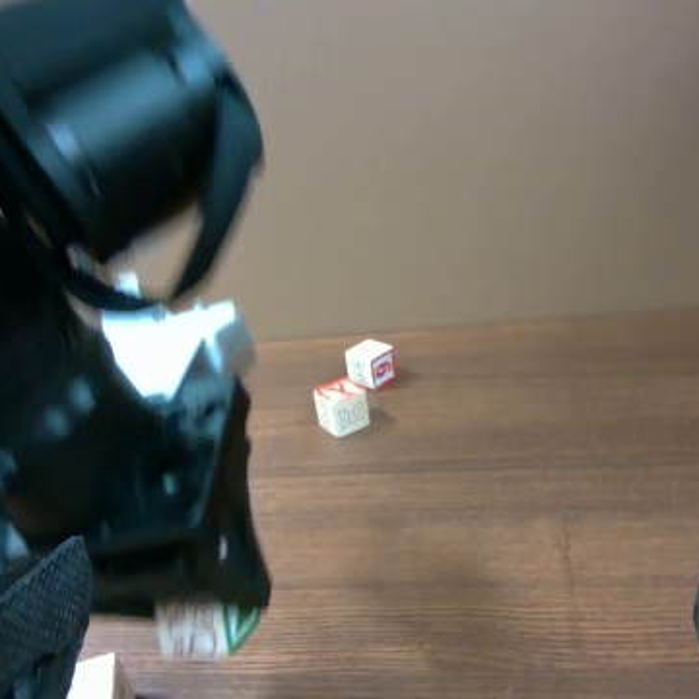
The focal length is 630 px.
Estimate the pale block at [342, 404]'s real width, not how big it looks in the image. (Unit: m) 0.038 meters
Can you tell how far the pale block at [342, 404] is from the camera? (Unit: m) 0.466 meters
